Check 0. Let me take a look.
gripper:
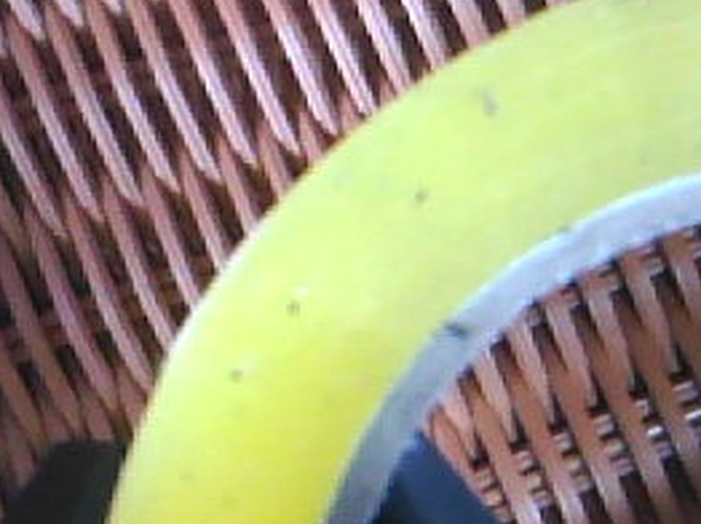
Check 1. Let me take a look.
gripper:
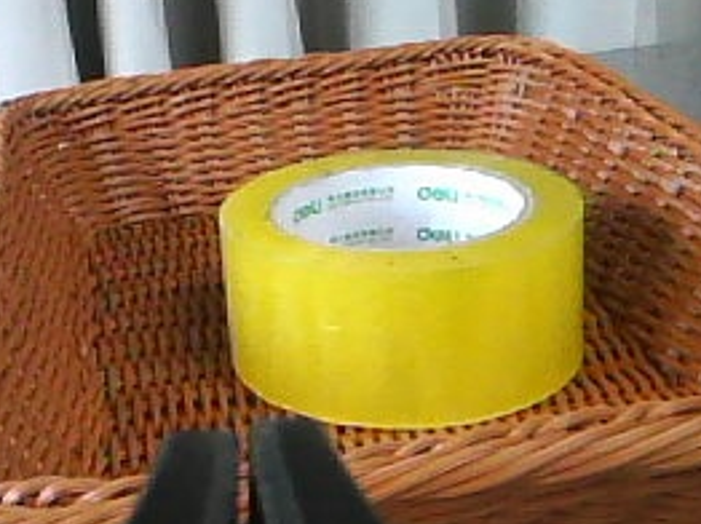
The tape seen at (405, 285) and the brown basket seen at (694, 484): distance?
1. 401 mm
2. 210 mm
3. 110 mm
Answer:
3.
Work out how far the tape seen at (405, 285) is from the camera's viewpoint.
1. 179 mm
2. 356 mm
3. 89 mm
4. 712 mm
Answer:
2.
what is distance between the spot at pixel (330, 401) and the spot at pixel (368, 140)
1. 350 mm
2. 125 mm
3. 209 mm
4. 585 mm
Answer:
3.
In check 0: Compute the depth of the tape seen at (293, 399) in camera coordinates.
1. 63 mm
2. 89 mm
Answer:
2.
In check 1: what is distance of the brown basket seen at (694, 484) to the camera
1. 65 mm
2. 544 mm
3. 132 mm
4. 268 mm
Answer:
4.
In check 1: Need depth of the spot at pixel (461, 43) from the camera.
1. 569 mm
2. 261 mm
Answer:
1.
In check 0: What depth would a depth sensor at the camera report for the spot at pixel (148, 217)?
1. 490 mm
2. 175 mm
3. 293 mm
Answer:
2.
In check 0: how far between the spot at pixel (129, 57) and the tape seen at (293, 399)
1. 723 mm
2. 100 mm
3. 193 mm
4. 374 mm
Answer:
2.
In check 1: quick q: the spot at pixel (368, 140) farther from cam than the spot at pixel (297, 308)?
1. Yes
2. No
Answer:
1.
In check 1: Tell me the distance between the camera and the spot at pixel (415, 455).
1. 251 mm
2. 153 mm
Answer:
1.
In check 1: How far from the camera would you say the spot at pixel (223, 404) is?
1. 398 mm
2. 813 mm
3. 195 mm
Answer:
1.
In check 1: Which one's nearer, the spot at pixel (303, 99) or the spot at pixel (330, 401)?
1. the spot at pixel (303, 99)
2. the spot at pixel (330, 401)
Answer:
2.
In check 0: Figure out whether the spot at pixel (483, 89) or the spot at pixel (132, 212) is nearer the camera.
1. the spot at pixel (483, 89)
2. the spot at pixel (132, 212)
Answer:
1.
